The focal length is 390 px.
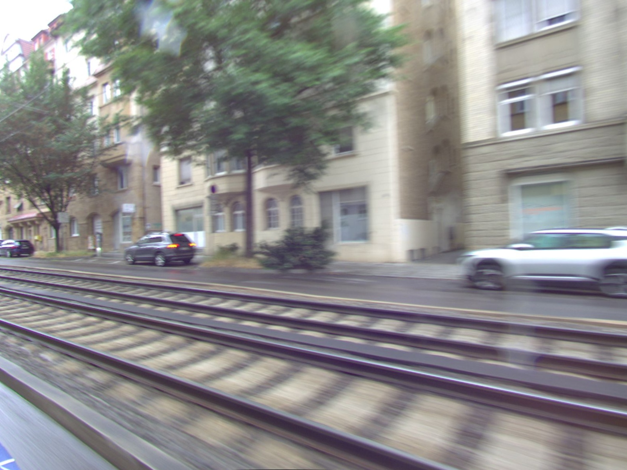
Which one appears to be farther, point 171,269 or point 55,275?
point 171,269

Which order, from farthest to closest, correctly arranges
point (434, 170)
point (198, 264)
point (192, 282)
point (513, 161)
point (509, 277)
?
point (434, 170), point (198, 264), point (513, 161), point (192, 282), point (509, 277)

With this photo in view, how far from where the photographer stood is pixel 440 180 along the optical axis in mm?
22889

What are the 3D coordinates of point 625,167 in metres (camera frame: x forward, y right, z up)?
(12.93, 9.65, 2.06)

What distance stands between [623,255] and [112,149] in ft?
91.7

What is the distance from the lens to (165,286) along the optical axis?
37.2ft

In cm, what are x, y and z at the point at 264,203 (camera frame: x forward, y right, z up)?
(2120, -268, 170)

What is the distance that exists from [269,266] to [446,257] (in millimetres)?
10242

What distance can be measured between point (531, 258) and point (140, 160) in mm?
26089

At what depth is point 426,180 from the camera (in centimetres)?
2085

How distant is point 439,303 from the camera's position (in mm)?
8724

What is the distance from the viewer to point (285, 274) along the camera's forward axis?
15.0 m

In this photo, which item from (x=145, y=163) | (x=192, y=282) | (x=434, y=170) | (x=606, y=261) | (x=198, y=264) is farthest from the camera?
(x=145, y=163)

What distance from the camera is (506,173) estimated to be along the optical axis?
48.1ft

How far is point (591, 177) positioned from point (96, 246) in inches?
1096

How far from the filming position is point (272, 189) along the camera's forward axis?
66.5 feet

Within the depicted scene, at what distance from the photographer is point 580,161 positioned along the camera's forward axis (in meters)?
13.5

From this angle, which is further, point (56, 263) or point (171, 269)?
point (56, 263)

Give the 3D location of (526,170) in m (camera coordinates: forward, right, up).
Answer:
(14.34, 7.44, 2.19)

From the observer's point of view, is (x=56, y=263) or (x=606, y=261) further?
(x=56, y=263)

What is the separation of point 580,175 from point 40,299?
16297 millimetres

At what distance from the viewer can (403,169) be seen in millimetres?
18033

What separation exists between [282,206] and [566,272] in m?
13.3
